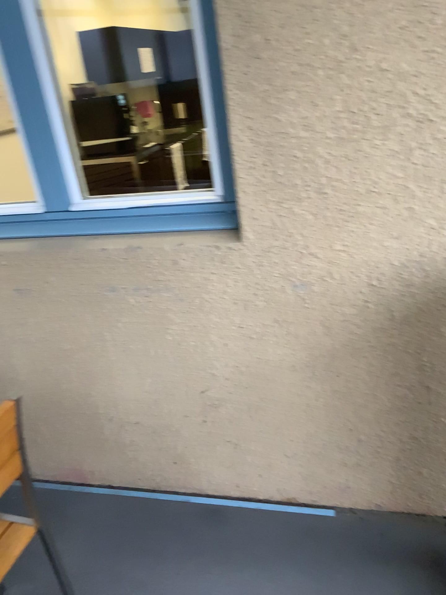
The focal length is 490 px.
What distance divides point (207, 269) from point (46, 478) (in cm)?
123

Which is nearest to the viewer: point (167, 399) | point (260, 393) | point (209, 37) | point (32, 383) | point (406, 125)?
point (406, 125)

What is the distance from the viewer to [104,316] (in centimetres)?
163

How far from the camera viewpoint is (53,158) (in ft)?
5.12

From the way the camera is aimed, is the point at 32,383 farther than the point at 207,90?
Yes

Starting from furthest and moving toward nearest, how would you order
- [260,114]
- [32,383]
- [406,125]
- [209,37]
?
[32,383] > [209,37] > [260,114] > [406,125]

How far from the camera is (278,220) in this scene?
1.34 meters

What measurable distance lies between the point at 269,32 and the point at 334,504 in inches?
58.3

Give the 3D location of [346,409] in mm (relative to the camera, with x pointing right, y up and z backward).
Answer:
(389, -370, -1546)

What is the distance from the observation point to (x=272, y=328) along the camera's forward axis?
149cm

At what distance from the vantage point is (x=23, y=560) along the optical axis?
1590mm

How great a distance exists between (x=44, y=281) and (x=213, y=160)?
2.25 ft

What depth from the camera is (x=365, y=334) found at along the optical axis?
1421mm

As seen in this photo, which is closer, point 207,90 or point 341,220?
point 341,220

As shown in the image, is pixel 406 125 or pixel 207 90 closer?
pixel 406 125

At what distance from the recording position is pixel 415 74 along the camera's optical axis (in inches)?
43.7

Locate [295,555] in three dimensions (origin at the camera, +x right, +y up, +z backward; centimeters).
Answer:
(23, -85, -159)

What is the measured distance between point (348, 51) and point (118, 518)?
65.9 inches

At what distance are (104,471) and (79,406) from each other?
31 centimetres

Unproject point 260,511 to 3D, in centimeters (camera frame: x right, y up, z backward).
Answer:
(14, -78, -175)

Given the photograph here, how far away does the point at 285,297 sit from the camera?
1.43 meters

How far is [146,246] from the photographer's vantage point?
148cm

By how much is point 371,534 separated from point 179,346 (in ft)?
2.89
